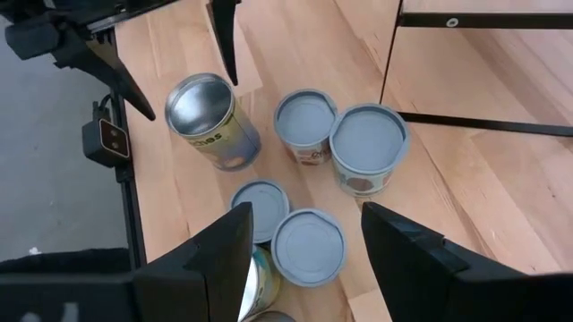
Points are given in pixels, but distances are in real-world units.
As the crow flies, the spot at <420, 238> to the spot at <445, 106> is 0.303 metres.
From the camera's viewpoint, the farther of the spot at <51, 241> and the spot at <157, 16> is the spot at <51, 241>.
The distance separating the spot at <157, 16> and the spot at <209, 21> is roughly 0.098 metres.
